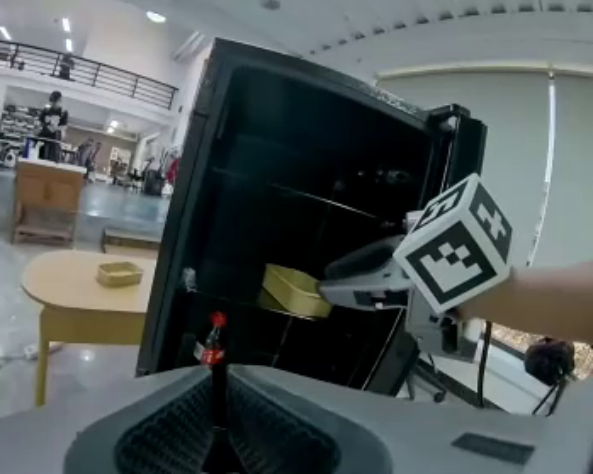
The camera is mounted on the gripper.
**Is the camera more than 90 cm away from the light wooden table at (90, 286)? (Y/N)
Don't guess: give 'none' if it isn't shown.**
N.

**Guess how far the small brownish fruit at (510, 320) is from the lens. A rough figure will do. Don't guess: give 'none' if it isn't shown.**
none

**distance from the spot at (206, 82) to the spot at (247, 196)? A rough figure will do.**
Best guess: 32 cm.

